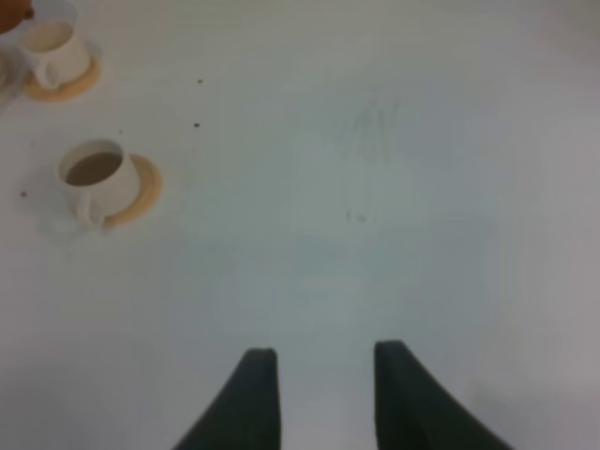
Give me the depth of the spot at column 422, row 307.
roughly 13.8 in
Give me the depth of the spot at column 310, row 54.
roughly 20.8 in
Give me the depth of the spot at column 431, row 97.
roughly 18.8 in
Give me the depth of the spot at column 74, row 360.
roughly 13.8 in
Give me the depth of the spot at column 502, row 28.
roughly 21.1 in
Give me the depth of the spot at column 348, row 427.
roughly 12.1 in
